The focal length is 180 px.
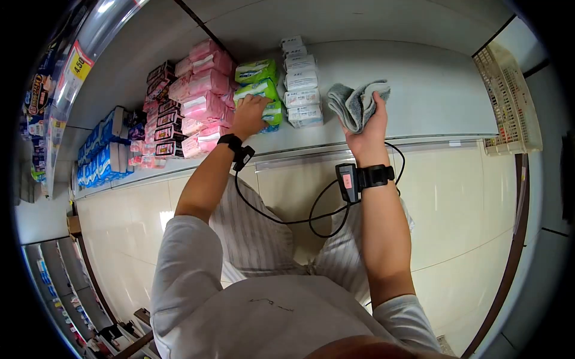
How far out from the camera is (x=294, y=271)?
0.521 metres

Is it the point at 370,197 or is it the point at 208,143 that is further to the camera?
the point at 208,143

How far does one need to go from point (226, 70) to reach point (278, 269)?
642 mm

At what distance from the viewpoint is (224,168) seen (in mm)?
396

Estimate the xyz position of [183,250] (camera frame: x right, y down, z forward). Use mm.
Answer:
(-160, 102, 214)

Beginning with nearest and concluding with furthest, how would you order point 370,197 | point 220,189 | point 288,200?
point 370,197
point 220,189
point 288,200

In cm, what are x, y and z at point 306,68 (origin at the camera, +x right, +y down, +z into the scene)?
(3.6, -34.9, 50.1)

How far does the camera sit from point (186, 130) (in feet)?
1.954

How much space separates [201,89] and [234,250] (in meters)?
0.450

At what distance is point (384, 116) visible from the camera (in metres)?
0.300

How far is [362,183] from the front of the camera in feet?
1.011

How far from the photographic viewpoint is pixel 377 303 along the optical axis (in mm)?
249

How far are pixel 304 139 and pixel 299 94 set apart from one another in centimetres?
15.0

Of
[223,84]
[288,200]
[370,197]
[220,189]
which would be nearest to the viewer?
[370,197]

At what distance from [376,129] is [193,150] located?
570mm

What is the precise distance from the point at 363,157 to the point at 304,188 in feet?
1.514

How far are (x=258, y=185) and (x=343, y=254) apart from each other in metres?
0.524

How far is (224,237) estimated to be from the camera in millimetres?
400

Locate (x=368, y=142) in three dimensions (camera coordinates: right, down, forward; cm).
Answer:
(13.0, -6.5, 30.4)

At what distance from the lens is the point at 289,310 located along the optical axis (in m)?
0.212

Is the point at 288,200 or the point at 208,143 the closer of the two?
the point at 208,143

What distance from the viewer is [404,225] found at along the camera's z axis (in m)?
0.276
